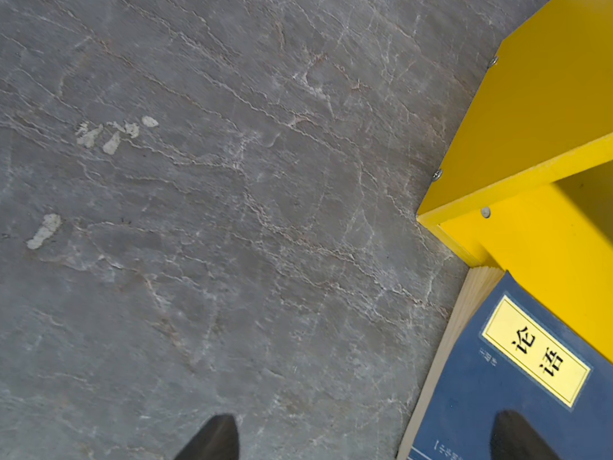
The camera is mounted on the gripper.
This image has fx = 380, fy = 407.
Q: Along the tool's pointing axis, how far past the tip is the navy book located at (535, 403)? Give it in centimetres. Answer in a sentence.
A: For the fingertips to be even with the navy book located at (535, 403), the arm must advance 11.6 cm.
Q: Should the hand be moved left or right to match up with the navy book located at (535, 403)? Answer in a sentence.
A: In the photo, the navy book located at (535, 403) is found to the right of the gripper.
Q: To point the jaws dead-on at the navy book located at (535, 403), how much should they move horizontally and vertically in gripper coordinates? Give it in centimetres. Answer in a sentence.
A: To center the navy book located at (535, 403) on the tool axis, the gripper moves 12.3 cm right and 13.3 cm down.
